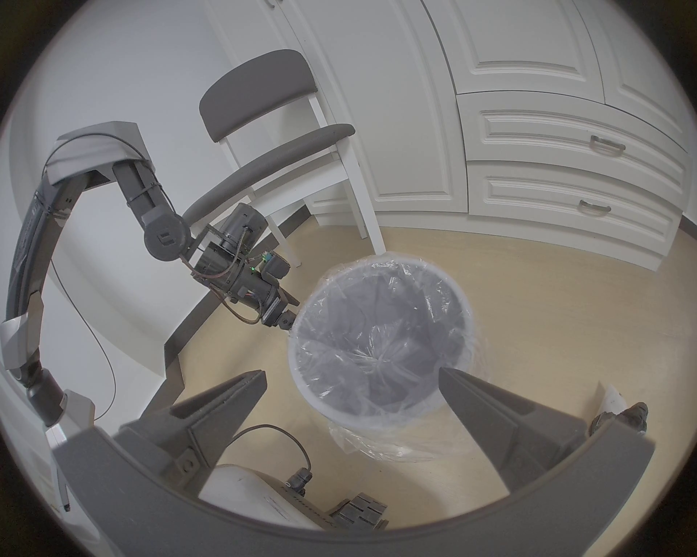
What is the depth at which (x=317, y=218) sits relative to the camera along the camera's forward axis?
1052mm

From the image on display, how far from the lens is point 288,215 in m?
1.141

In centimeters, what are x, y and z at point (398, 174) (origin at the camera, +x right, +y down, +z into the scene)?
(17.2, -35.9, 59.0)

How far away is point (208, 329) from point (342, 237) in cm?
80.0

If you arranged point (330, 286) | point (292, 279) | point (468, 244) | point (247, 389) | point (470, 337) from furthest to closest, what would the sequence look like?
point (292, 279)
point (468, 244)
point (330, 286)
point (470, 337)
point (247, 389)

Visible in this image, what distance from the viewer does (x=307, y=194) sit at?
12.67 inches

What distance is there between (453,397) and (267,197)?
370 millimetres

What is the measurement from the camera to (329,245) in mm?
880

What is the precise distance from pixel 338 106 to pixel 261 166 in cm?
46.8

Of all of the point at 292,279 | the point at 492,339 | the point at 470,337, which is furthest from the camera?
the point at 292,279

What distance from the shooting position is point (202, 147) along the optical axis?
2.139ft

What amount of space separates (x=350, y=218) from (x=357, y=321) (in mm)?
685

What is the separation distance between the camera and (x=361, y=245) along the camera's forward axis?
789 millimetres

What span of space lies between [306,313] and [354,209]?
0.563 meters

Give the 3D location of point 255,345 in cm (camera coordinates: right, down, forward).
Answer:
(-32.5, 23.4, 59.5)

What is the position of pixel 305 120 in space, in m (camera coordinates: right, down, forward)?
(-0.166, -0.605, 0.582)

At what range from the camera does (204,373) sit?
22.73 inches

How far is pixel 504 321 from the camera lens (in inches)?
14.06

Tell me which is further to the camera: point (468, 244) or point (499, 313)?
point (468, 244)

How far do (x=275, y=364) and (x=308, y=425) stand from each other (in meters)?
0.214

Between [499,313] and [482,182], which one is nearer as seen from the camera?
[499,313]

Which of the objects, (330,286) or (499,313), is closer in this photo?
(330,286)

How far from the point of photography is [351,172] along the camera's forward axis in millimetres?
307
